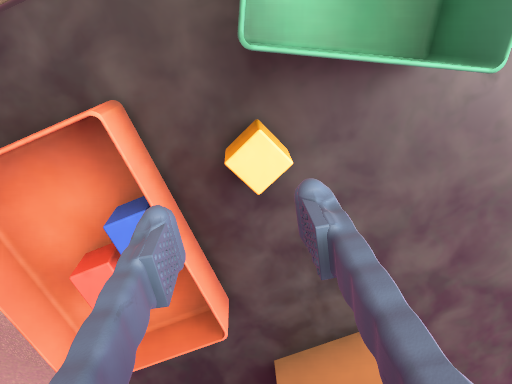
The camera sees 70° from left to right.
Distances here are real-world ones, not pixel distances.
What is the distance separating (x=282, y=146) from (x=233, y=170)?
47 millimetres

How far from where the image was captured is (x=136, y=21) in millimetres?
265

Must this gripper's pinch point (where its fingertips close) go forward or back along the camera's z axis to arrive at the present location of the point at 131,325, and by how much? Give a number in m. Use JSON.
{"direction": "back", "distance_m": 0.054}

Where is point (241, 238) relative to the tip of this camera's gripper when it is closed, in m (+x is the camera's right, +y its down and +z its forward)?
(-0.005, 0.028, 0.165)

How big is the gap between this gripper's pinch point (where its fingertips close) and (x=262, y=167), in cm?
10.5

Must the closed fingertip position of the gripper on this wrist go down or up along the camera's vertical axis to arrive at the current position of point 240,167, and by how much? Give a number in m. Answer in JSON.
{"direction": "up", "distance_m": 0.034}

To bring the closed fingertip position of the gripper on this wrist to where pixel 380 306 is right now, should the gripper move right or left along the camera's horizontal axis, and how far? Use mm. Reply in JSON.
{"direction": "right", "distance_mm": 42}

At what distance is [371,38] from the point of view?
0.902 feet

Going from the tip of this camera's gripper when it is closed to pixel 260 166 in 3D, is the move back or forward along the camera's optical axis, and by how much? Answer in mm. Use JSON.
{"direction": "forward", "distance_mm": 98}

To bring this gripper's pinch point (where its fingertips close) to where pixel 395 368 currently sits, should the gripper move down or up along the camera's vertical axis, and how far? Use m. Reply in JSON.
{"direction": "down", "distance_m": 0.025}

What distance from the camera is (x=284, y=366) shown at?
1.285 feet

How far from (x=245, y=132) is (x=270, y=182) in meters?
0.046

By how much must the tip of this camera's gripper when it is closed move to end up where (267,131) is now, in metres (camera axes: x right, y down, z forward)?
(0.018, -0.063, 0.110)

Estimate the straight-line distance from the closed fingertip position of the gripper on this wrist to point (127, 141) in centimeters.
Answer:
13.5

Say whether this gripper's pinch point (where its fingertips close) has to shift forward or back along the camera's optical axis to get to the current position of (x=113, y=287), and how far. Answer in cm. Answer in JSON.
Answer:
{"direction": "back", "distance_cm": 5.1}

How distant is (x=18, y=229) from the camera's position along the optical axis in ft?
1.057

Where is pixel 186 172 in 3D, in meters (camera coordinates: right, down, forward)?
(-0.060, -0.017, 0.312)

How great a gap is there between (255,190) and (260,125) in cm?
5.0

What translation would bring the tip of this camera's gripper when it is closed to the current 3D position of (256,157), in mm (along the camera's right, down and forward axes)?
(9, -41, 95)

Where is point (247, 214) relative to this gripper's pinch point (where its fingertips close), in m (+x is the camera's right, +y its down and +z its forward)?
(0.001, 0.005, 0.155)
